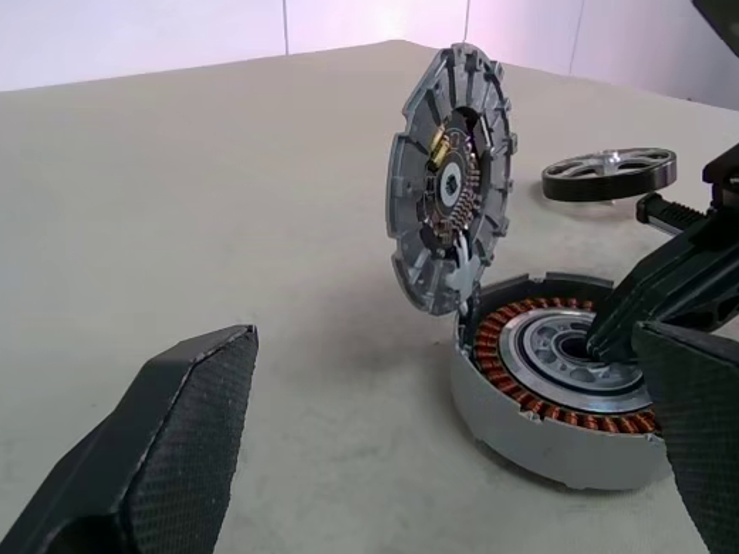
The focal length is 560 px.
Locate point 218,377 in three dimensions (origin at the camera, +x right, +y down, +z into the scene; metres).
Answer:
(-0.022, 0.015, 0.082)

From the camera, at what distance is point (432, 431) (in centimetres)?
17.4

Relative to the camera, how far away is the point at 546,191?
33.4 cm

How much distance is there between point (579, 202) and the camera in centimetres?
32.2

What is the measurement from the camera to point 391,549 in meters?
0.14

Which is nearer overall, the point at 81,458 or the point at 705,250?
the point at 81,458

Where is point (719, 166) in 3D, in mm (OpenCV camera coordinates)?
(119, -37, 186)

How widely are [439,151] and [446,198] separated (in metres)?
0.01

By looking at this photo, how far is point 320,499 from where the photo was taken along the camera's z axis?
150 mm

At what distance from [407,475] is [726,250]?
122 millimetres

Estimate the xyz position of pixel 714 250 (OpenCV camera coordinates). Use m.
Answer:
(0.110, -0.008, 0.175)

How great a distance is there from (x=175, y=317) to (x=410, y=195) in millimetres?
129

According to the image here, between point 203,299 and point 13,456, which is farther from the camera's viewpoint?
point 203,299

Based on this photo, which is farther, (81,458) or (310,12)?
(310,12)

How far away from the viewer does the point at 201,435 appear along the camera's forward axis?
7.3 cm

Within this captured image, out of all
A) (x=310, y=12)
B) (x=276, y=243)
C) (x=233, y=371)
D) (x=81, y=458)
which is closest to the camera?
(x=81, y=458)

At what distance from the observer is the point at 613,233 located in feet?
0.99

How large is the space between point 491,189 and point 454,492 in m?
0.09

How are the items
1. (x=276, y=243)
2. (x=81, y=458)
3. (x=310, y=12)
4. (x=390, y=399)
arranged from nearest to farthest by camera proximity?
(x=81, y=458), (x=390, y=399), (x=276, y=243), (x=310, y=12)

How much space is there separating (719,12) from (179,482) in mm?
180

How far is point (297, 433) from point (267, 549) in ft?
0.13

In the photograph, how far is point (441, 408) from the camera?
183mm

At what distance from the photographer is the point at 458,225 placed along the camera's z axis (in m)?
0.16
